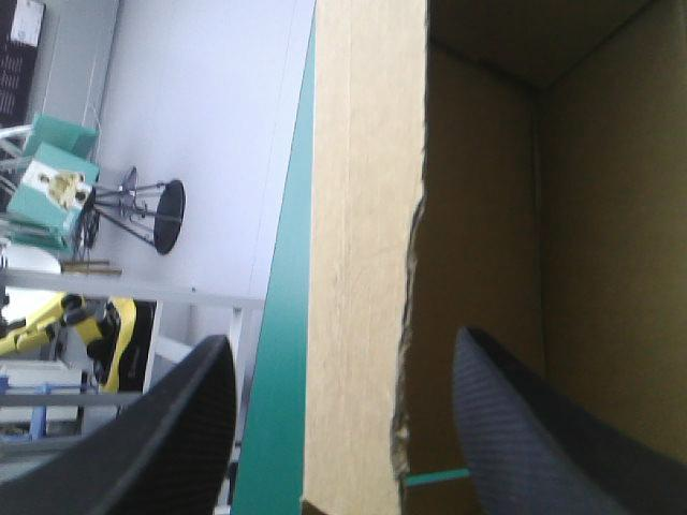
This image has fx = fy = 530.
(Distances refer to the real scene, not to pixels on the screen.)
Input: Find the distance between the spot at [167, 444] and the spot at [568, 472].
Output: about 5.3 cm
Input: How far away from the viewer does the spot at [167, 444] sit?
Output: about 7.6 cm
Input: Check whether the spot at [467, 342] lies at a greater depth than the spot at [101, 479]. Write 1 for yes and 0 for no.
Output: 1
